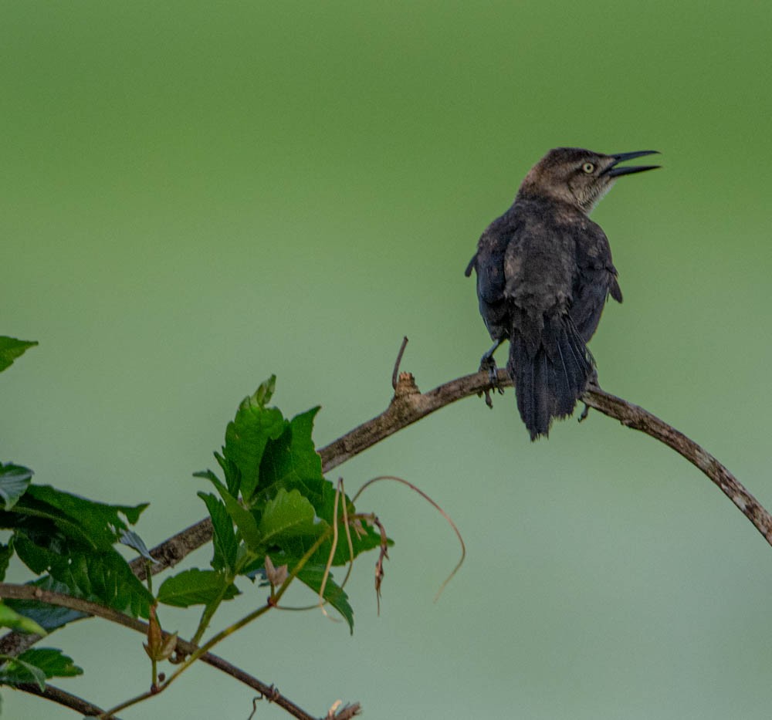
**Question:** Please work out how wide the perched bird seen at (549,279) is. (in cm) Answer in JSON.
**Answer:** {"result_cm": 9.7}

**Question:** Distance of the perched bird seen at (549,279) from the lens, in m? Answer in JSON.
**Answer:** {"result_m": 0.875}

